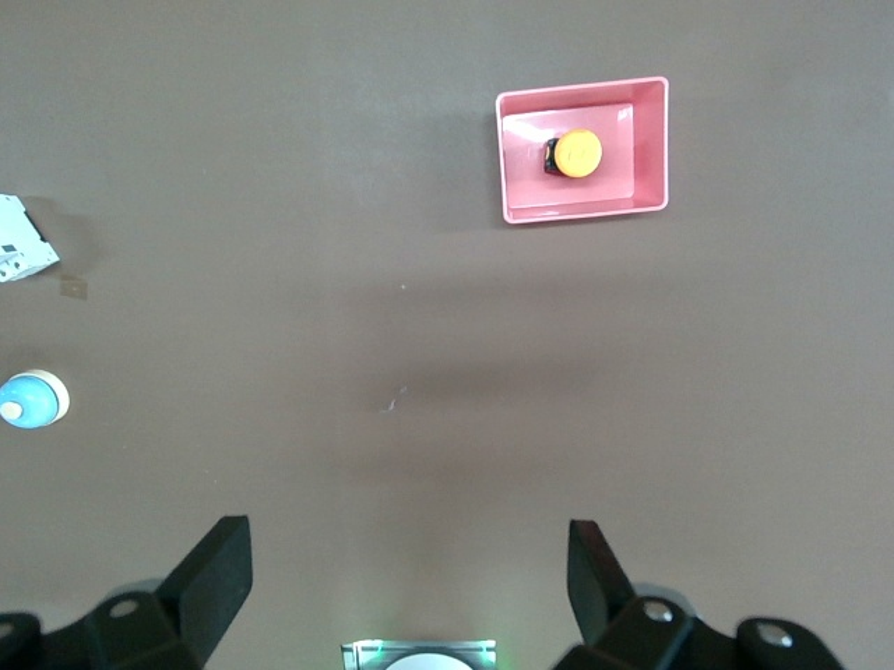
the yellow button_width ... 1.5 inches
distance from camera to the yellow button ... 17.7 inches
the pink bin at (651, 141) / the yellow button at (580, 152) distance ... 3.3 inches
